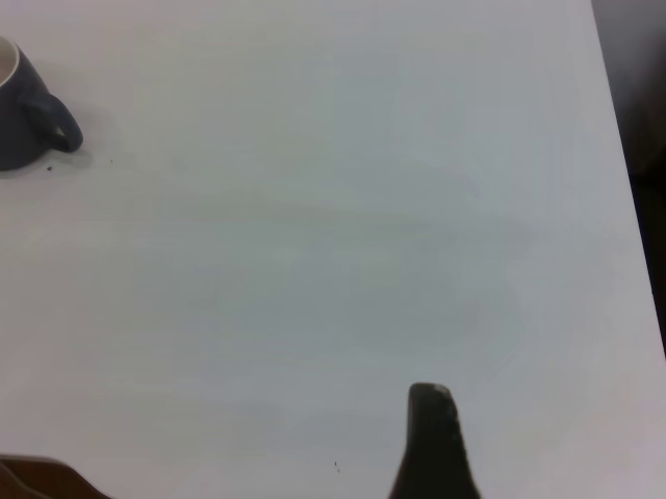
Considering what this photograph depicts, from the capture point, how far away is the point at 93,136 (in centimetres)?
57.9

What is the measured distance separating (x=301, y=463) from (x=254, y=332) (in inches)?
4.14

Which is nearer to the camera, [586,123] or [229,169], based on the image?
[229,169]

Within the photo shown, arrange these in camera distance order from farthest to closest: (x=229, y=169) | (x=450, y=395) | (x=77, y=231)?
(x=229, y=169)
(x=77, y=231)
(x=450, y=395)

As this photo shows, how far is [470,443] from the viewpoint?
45.7 cm

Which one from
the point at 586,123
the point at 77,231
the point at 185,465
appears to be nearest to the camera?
the point at 185,465

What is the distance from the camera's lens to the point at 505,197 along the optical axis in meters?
0.56

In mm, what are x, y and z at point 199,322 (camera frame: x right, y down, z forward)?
(-100, 53, 495)

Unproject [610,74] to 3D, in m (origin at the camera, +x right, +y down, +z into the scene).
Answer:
(0.384, -0.246, 0.868)

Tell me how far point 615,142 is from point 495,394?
281 mm

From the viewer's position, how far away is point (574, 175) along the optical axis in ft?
1.89

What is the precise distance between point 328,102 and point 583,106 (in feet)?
0.81

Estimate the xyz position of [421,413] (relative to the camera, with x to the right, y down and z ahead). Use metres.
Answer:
(0.017, 0.028, 0.112)

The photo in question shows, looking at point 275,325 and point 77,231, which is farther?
point 77,231

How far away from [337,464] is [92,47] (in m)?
0.47

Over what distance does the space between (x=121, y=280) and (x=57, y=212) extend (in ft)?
0.29

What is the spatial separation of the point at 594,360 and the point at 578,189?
0.528 ft

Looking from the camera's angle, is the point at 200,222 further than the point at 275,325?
Yes

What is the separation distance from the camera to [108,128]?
58.4cm

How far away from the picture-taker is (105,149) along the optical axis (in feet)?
1.88

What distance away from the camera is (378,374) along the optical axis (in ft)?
1.57

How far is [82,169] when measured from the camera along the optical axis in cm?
56.1

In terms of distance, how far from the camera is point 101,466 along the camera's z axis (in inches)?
17.36
